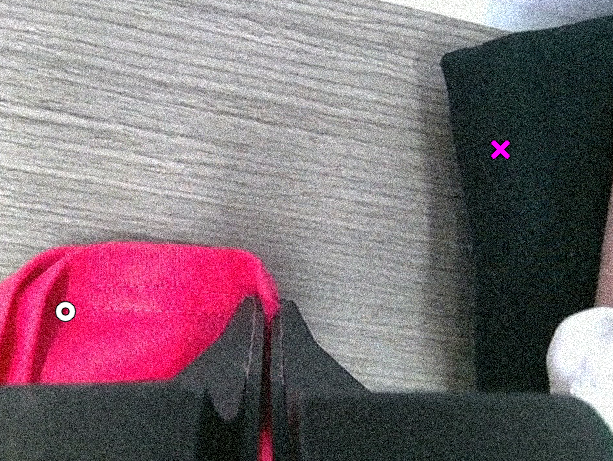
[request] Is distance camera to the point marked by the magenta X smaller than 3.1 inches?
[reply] nope
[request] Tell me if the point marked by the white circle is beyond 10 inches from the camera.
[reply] nope
